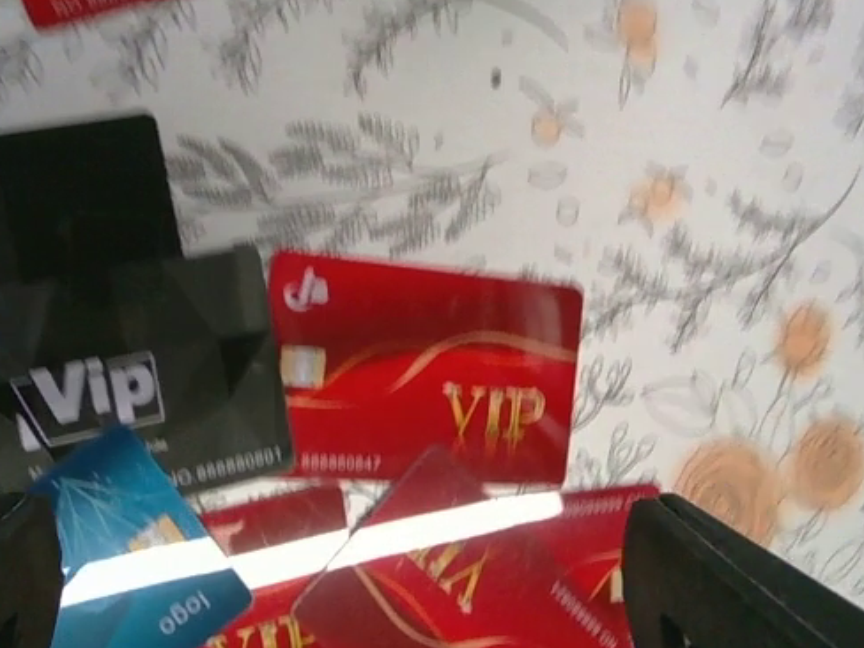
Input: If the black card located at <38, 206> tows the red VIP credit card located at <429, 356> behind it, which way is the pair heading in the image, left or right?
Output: left
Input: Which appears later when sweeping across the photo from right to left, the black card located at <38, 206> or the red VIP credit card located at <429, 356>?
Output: the black card
